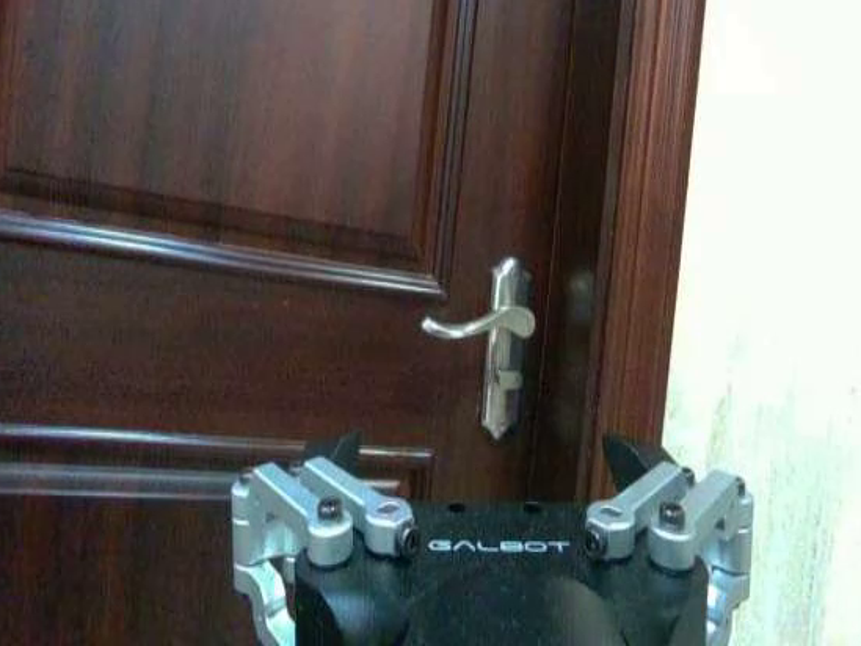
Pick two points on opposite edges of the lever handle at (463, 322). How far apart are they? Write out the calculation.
Actual size ~ 11.1 cm
Edges: (422, 324), (533, 321)
Size in pixels = sqrt((533 - 422)**2 + (324 - 321)**2) = 111 px
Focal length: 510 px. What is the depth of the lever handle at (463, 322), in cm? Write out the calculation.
Distance = focal length * actual size / size in pixels = 510 * 11.1 / 111 = 51.0 cm
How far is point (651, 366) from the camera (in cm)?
46.5
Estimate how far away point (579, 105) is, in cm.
52.0
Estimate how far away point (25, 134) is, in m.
0.42
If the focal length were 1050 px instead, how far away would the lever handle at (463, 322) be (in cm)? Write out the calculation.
Distance = focal length * actual size / size in pixels = 1050 * 11.1 / 111 = 105.0 cm
